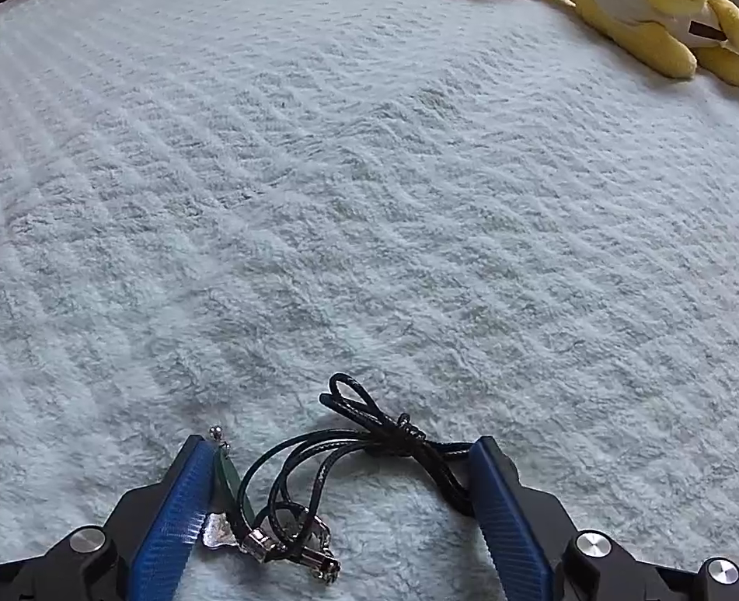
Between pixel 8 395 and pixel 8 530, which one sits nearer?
pixel 8 530

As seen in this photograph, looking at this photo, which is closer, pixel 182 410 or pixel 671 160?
pixel 182 410

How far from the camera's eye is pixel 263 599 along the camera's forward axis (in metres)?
0.090

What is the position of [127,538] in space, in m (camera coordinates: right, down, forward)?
(-0.044, 0.043, 0.071)

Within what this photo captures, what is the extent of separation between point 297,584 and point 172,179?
15.4 centimetres

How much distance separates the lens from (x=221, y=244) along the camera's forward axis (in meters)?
0.156

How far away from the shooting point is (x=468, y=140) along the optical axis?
0.211 m

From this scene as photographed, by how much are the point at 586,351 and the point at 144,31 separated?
1.212 feet

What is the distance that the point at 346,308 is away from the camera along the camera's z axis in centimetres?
14.4

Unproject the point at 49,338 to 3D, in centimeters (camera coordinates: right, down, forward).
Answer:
(-10.1, 1.0, 12.6)

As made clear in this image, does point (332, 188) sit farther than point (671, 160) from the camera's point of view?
No

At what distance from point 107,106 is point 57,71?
0.114 meters

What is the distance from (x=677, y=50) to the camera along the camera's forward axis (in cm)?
33.1

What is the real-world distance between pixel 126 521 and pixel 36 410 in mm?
62

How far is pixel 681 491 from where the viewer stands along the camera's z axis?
114mm

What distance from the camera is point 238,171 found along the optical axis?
0.598 ft

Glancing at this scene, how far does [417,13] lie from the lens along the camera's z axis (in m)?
0.336

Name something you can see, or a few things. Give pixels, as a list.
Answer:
- black cord necklace [399,438]
